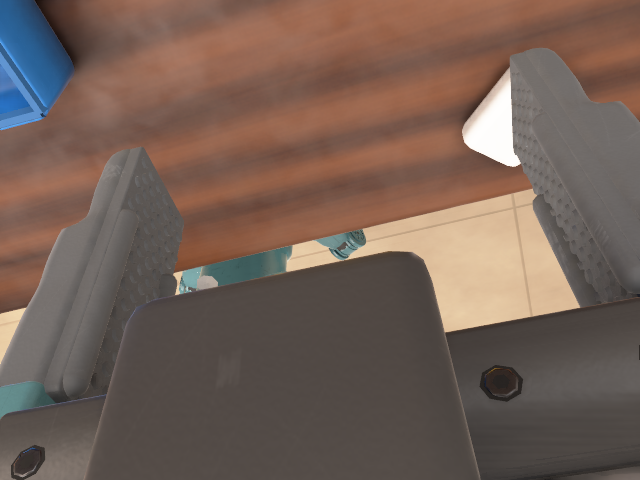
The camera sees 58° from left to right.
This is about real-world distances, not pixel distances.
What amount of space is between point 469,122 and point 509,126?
0.081 feet

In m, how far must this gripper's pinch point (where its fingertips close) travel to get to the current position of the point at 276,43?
0.208

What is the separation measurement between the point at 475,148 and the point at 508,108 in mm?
33

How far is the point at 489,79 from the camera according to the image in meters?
0.353

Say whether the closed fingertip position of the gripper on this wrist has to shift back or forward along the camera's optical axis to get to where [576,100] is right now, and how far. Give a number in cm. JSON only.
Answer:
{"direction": "back", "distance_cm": 3.7}

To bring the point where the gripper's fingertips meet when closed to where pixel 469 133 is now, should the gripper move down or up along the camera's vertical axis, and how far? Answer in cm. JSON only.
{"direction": "up", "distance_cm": 4.1}

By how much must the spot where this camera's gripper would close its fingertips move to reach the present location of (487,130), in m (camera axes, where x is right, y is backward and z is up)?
(0.099, -0.197, 0.041)

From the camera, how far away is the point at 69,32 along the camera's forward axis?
1.116 ft

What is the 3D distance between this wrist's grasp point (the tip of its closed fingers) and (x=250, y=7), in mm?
205

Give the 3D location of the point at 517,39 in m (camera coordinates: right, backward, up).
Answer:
(0.114, -0.335, 0.116)

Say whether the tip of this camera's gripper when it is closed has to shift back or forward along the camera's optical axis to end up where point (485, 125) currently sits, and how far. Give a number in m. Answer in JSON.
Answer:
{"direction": "forward", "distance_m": 0.195}

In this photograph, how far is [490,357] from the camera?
7.0 centimetres

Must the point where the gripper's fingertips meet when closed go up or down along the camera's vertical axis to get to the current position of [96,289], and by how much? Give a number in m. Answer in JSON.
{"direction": "down", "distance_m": 0.035}

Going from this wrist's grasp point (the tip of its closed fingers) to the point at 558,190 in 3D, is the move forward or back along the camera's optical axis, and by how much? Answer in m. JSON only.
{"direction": "back", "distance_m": 0.036}

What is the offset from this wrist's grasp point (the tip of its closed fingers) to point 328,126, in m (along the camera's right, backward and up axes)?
(0.003, -0.223, 0.049)

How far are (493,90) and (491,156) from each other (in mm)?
42

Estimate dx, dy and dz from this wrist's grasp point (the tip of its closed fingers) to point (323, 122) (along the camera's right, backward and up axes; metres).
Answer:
(-0.001, -0.221, 0.051)

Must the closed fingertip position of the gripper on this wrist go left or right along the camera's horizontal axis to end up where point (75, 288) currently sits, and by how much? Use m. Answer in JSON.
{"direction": "left", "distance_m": 0.051}

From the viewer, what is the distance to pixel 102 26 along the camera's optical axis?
33.7cm

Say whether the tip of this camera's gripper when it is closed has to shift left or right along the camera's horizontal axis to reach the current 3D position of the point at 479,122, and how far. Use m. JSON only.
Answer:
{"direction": "right", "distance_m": 0.094}
